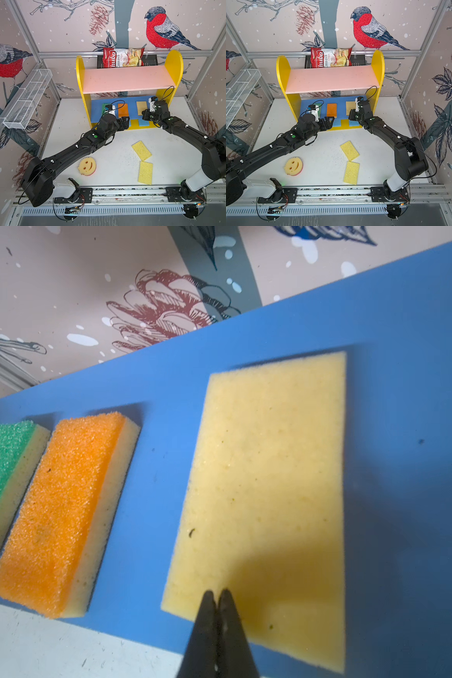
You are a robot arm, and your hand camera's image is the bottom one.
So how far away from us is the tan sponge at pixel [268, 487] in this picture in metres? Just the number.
0.115
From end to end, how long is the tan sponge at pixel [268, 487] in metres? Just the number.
0.120
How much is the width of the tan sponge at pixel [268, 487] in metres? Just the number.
0.072
